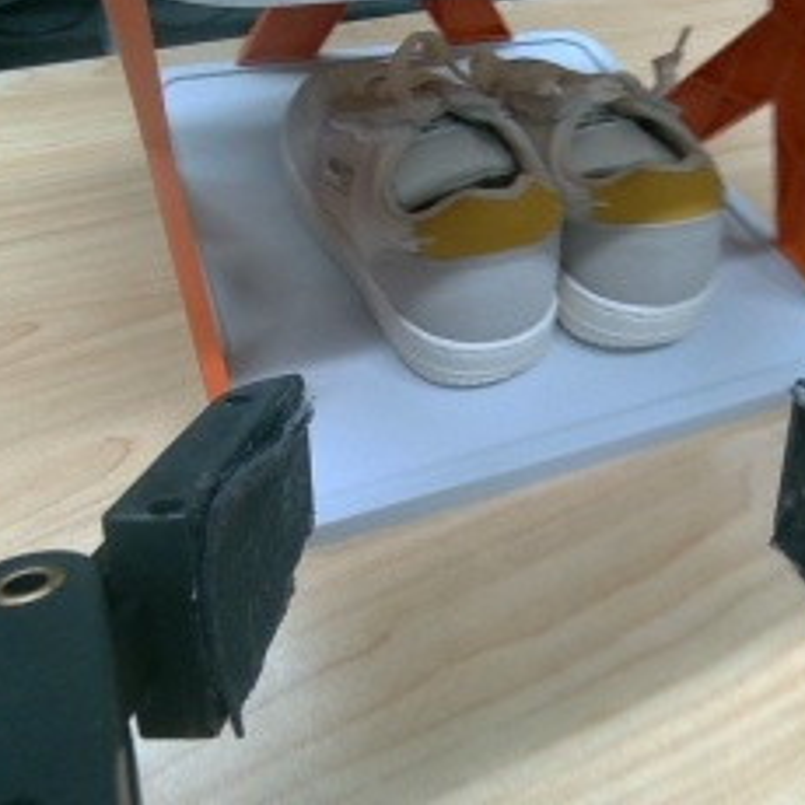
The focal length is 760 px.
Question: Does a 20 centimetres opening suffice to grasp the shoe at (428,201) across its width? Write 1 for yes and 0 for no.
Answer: 1

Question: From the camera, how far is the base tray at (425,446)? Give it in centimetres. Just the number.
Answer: 24.6

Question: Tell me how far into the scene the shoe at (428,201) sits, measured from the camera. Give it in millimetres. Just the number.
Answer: 235

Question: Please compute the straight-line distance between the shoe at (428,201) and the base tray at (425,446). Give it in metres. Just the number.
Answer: 0.077

